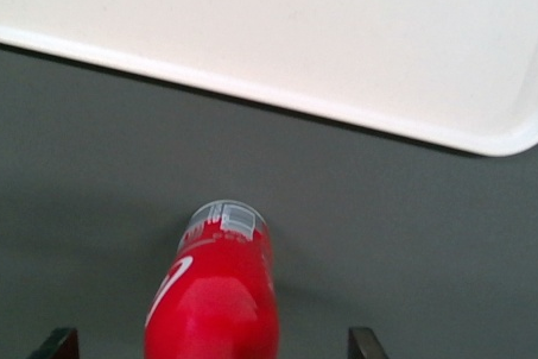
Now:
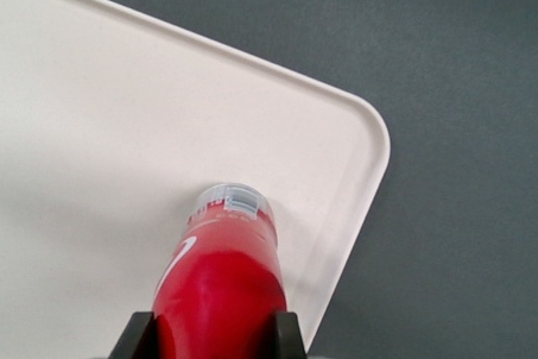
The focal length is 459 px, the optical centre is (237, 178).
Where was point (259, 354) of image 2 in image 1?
moved
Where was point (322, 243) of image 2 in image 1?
out of view
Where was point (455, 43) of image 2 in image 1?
out of view
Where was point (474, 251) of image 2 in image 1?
out of view
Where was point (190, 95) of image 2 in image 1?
out of view
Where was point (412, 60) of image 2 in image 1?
out of view
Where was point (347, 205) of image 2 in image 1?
out of view
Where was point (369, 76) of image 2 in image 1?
out of view
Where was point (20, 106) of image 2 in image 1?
out of view
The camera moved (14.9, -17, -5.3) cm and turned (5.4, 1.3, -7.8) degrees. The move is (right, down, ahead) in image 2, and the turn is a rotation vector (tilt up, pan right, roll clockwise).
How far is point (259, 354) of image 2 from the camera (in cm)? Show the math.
Same point in image 1: it moved, so can't triangulate
Depth ≈ 14.5 cm
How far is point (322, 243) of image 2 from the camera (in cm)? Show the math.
Same point in image 1: out of view, so can't triangulate
Depth ≈ 29.6 cm
